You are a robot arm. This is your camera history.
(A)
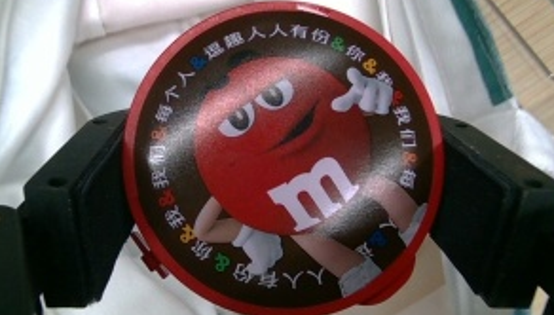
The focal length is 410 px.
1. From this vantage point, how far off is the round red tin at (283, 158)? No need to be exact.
~0.08 meters.
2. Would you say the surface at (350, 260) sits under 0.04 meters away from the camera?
No.
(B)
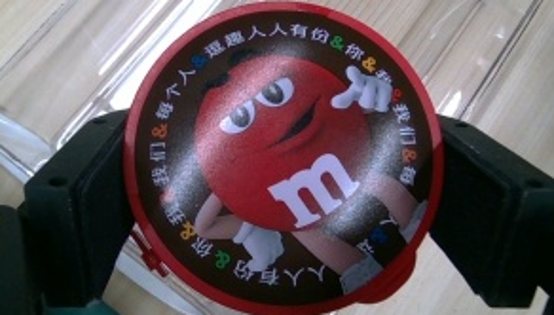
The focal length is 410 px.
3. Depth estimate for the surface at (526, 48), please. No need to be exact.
~0.27 meters.
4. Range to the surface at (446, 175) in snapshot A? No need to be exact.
~0.09 meters.
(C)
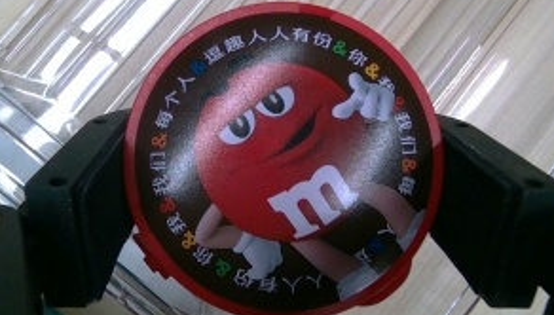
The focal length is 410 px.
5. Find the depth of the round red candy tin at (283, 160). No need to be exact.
~0.08 meters.
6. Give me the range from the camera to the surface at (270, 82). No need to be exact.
~0.08 meters.
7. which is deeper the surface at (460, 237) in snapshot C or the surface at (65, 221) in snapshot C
The surface at (460, 237) in snapshot C.
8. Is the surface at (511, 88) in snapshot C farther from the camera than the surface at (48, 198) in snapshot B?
Yes.
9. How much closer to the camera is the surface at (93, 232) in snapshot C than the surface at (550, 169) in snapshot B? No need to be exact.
0.19 meters.
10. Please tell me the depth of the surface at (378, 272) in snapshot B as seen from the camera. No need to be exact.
~0.08 meters.
